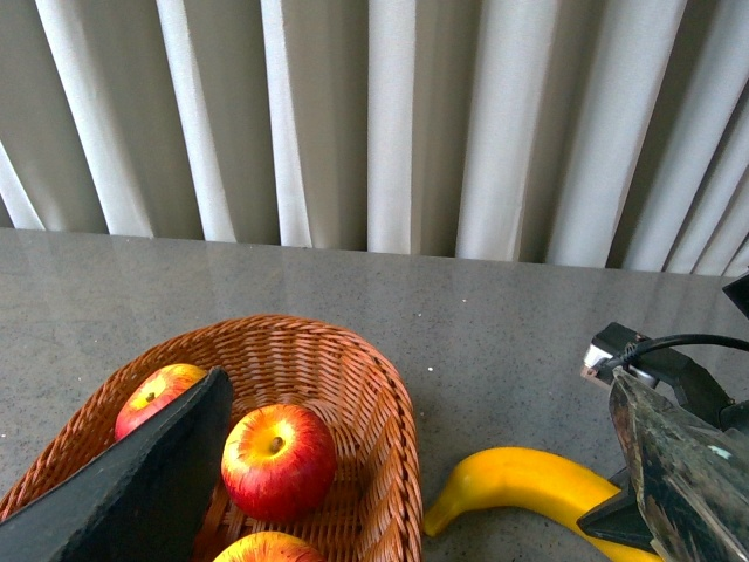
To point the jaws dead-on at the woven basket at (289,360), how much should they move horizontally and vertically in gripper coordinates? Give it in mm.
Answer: Left: 83 mm, then down: 194 mm.
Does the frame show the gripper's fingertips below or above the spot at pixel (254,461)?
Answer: Above.
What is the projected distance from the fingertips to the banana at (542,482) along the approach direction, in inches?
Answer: 5.3 in.
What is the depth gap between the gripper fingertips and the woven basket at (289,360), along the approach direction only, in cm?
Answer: 24.9 cm.
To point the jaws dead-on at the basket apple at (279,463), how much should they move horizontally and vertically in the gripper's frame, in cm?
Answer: Left: 6.5 cm, then down: 15.8 cm.
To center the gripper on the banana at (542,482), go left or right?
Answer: Right.
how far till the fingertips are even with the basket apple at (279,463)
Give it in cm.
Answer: 10.8 cm.
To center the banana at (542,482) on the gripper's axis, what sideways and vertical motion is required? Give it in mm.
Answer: Right: 109 mm, then down: 211 mm.
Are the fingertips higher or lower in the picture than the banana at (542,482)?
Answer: Higher.
